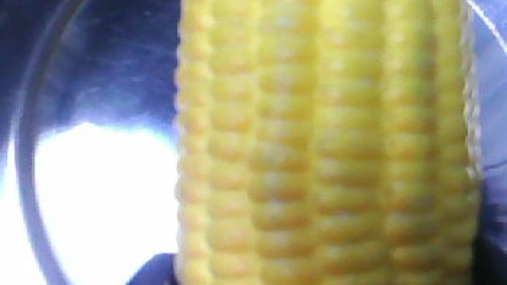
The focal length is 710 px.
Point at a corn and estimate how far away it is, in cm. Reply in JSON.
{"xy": [330, 191], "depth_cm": 8.8}
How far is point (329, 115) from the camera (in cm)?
8.9
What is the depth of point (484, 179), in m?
0.165
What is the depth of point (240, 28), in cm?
9.2
